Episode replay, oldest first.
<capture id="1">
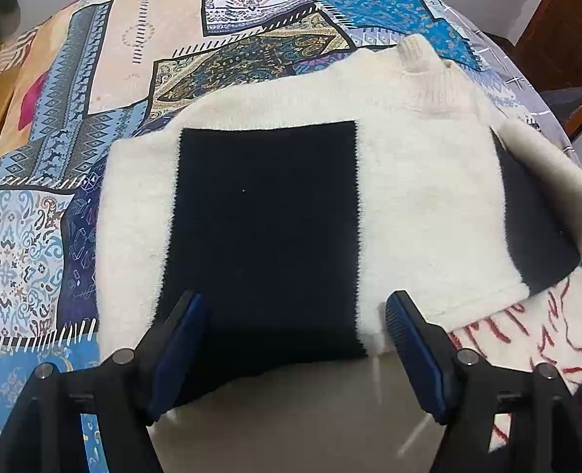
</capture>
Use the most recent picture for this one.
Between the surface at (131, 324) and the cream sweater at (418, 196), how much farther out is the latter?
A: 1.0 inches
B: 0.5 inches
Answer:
A: 1.0 inches
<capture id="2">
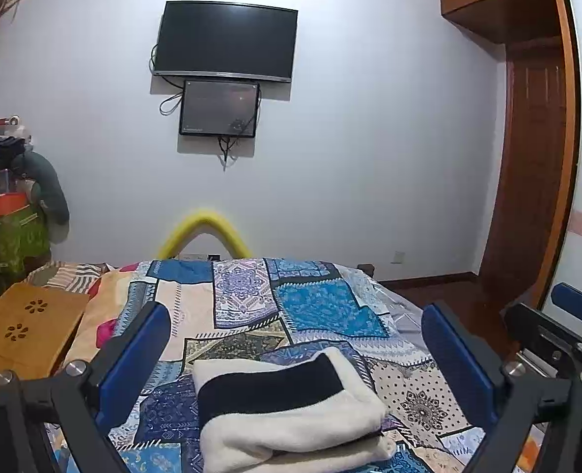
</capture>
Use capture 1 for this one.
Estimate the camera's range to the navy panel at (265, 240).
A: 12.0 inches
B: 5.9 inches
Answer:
B: 5.9 inches
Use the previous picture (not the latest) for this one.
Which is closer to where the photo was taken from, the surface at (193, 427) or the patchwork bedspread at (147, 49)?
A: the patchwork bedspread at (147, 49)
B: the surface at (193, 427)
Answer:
B: the surface at (193, 427)
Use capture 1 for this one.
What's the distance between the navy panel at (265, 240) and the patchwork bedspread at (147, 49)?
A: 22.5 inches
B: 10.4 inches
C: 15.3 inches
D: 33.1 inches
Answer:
C: 15.3 inches
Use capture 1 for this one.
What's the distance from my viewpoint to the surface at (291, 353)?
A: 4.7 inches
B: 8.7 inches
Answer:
A: 4.7 inches
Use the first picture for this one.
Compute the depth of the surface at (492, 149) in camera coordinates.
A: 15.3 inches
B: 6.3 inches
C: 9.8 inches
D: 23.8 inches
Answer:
B: 6.3 inches
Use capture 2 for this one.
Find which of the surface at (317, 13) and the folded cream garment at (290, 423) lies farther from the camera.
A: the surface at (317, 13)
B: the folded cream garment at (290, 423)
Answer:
A: the surface at (317, 13)
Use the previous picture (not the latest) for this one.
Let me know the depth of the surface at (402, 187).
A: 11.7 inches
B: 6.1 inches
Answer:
B: 6.1 inches
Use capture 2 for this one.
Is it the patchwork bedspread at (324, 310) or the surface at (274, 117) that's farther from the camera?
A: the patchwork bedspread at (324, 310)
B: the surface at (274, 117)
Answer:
B: the surface at (274, 117)
